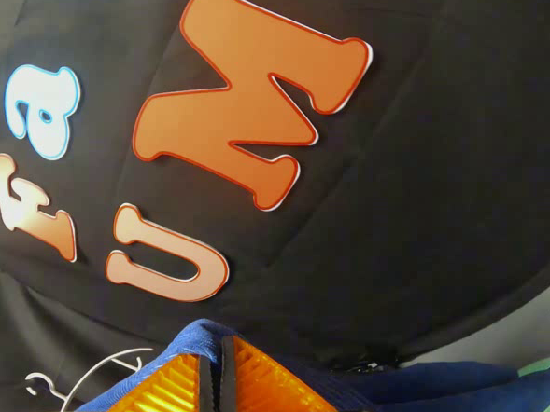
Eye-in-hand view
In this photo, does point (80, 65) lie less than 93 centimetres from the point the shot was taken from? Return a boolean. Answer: true
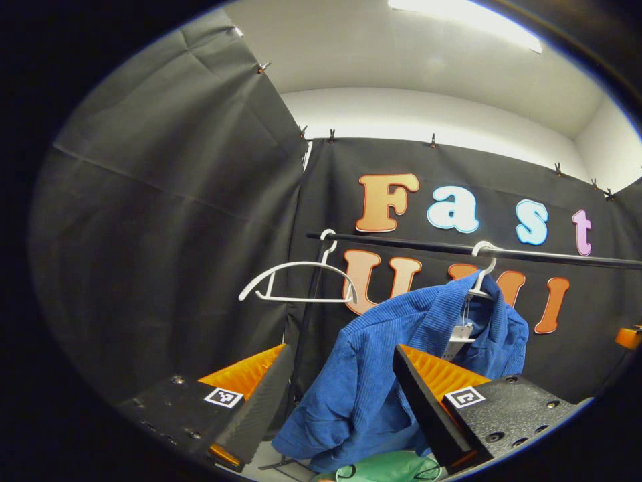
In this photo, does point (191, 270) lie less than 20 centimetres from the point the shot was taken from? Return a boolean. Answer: false
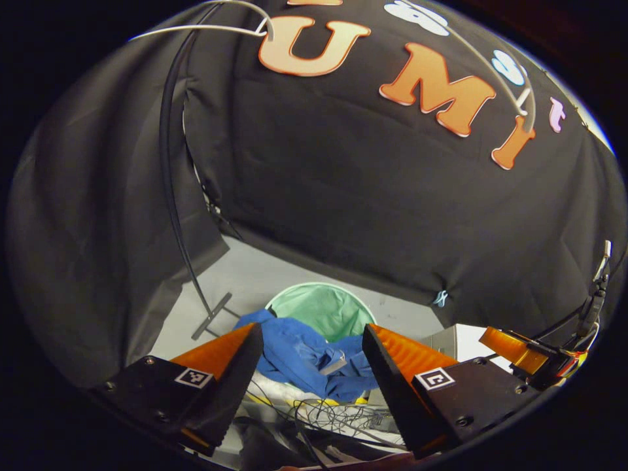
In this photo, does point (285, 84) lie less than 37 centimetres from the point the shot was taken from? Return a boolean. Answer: false
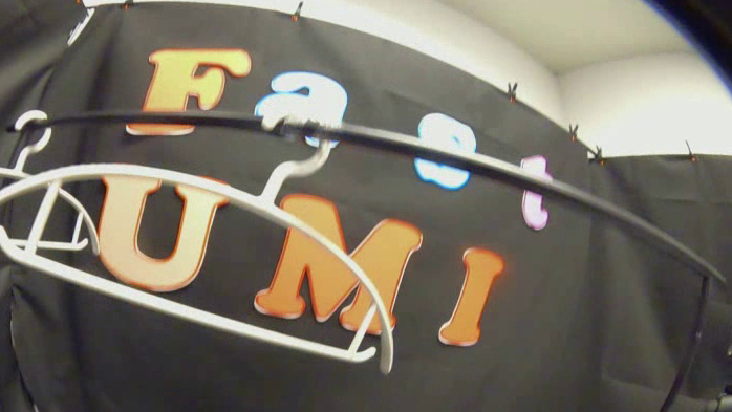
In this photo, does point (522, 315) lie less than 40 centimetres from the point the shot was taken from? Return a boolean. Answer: false
